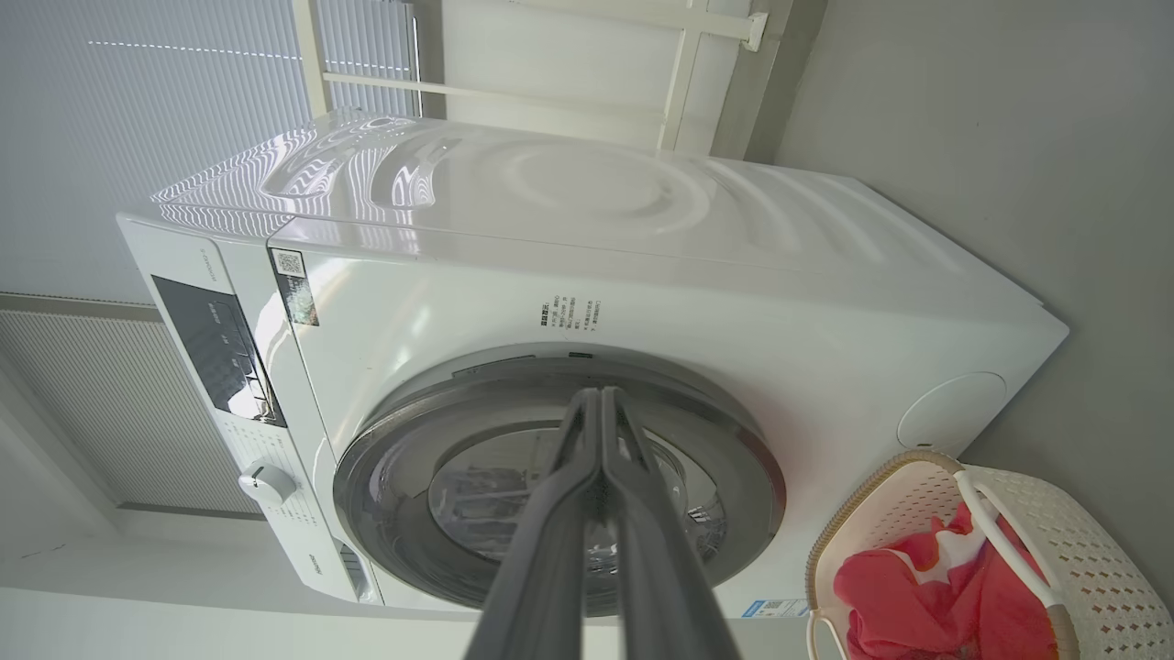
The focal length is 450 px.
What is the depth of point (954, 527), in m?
0.414
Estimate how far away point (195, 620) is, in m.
1.446
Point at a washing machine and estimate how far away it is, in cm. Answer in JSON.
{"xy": [417, 273], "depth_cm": 35.4}
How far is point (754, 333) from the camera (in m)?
0.381
